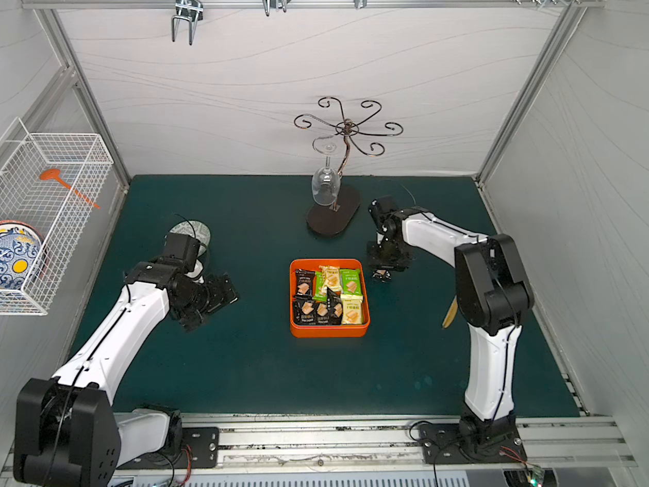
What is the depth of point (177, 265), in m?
0.663
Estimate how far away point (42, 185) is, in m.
0.779
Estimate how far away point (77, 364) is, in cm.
44.2
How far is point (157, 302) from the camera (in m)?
0.554
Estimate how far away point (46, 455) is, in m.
0.411
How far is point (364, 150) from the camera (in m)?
0.825
